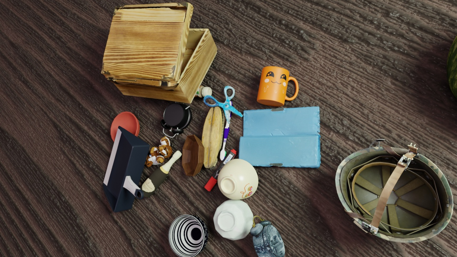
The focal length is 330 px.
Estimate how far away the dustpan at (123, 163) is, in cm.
105.6
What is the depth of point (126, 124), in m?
1.141
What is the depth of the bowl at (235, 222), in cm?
92.5
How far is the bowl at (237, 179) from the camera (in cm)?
91.6
